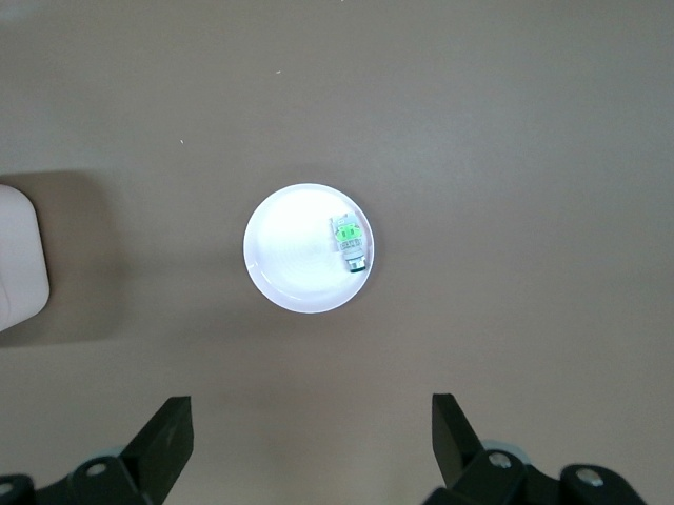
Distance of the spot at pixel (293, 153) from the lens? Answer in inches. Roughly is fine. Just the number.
23
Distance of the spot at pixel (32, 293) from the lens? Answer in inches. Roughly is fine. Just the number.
22
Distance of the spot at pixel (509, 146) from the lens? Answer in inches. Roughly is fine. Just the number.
22
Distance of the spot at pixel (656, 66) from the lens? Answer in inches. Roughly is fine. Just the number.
21
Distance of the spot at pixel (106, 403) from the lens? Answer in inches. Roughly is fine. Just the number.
25
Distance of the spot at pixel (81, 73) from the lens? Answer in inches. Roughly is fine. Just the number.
22
